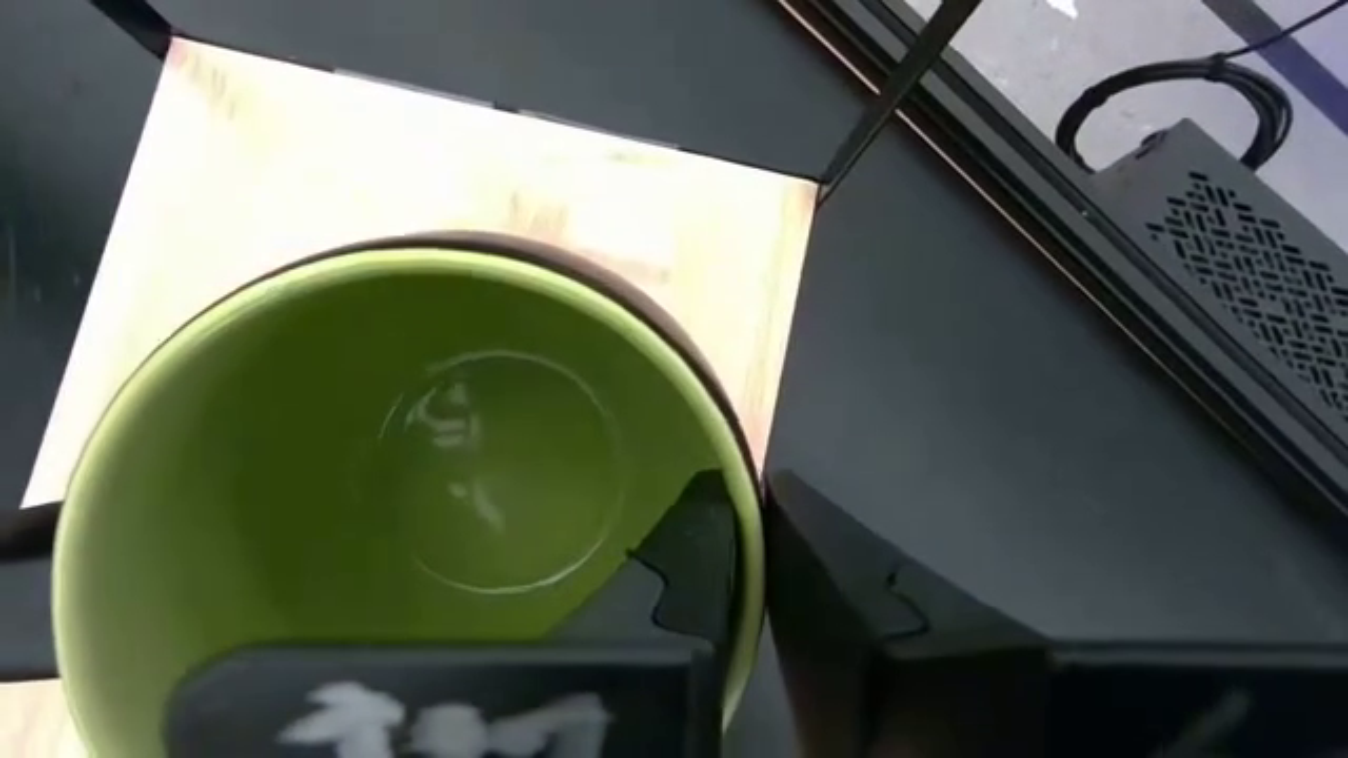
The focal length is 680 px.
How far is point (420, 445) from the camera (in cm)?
14.6
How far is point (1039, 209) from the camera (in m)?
0.25
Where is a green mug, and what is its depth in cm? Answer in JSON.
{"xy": [390, 455], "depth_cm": 14.4}
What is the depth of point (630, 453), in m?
0.15
